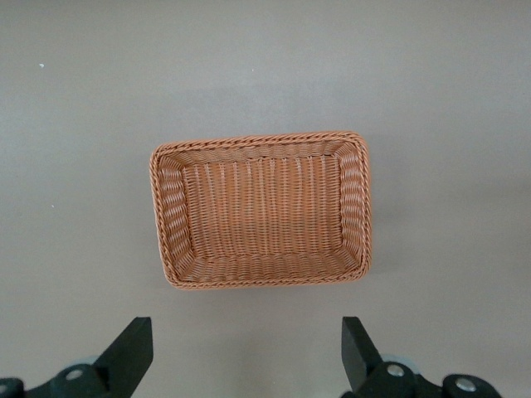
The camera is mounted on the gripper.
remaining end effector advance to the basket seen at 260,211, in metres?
0.410
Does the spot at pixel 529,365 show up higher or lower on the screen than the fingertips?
lower
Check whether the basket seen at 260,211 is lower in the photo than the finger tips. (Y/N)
N
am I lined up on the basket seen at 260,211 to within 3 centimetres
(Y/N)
Y
